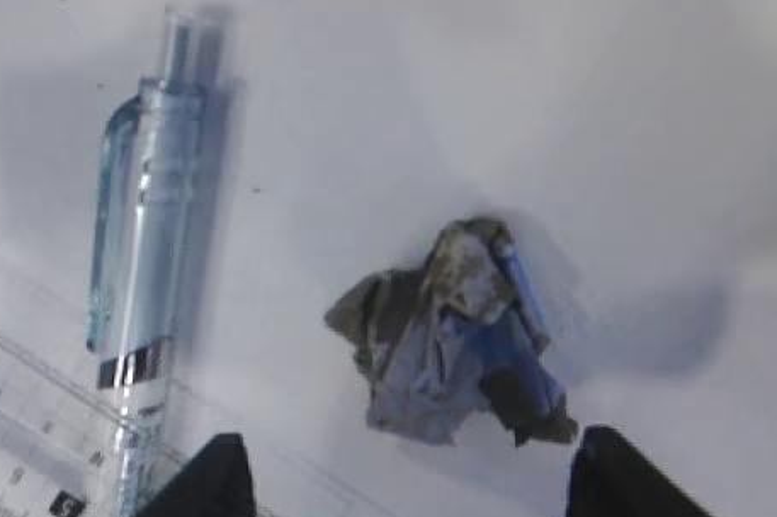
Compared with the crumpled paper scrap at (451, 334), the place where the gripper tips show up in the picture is lower.
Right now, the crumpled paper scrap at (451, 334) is 2.1 cm from the gripper tips.
